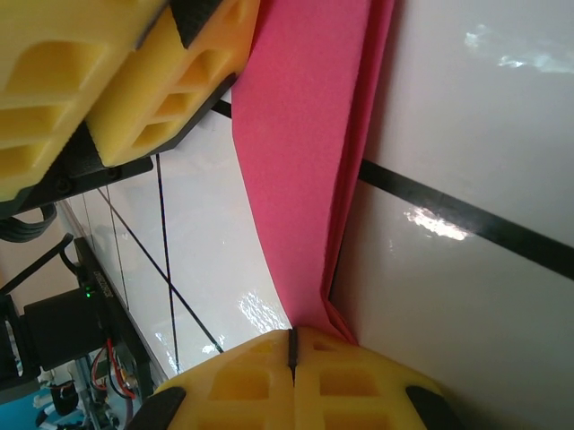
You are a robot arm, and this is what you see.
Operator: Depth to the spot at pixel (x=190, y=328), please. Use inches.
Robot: 6.9
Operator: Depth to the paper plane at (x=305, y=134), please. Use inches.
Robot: 2.7
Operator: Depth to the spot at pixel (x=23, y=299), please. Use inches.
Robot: 13.9
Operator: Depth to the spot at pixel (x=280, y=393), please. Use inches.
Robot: 2.4
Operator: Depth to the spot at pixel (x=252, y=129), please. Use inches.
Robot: 3.2
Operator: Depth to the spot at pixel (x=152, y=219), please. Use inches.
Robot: 7.0
